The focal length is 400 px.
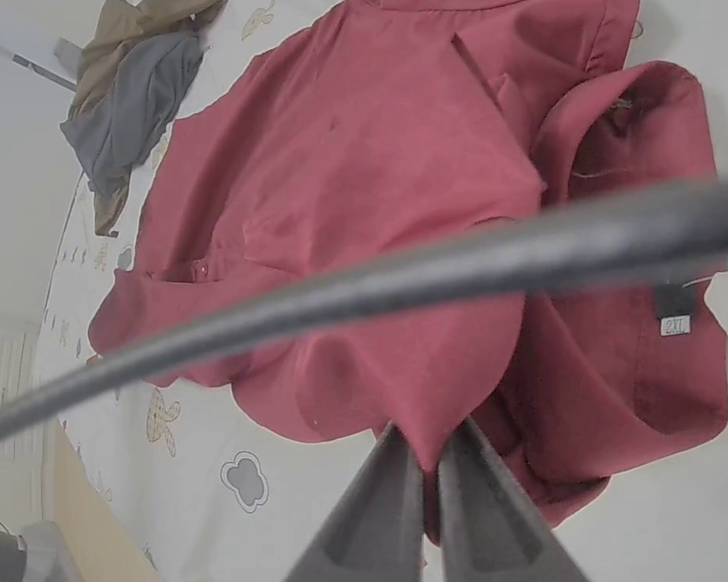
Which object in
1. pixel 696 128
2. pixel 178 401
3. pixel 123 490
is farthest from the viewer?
pixel 123 490

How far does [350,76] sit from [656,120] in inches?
9.37

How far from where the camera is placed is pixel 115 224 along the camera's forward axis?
691 mm

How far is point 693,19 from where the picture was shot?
135mm

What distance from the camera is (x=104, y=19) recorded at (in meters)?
0.599

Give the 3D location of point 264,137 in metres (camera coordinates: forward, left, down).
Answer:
(0.368, 0.099, -0.142)

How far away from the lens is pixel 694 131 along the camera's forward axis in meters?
0.122

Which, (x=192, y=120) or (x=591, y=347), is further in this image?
(x=192, y=120)

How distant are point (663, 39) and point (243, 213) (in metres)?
0.334

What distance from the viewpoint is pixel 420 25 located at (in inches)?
9.82

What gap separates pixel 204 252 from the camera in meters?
0.399

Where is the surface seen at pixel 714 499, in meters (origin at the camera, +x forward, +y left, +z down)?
(0.121, -0.135, 0.094)

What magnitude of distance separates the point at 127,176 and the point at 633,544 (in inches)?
31.94

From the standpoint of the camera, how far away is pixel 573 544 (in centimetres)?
15.7

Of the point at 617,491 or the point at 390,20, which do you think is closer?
the point at 617,491

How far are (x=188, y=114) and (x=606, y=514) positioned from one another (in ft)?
2.180

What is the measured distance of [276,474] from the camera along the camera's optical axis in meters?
0.288

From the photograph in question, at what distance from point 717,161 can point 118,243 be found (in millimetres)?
774

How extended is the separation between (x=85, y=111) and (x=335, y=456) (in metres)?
0.712

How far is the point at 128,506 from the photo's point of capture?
0.469 m

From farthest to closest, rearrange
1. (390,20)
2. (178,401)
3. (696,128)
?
(178,401)
(390,20)
(696,128)

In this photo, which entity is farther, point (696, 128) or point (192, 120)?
point (192, 120)

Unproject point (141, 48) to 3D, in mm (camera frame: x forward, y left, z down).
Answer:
(562, 387, -376)
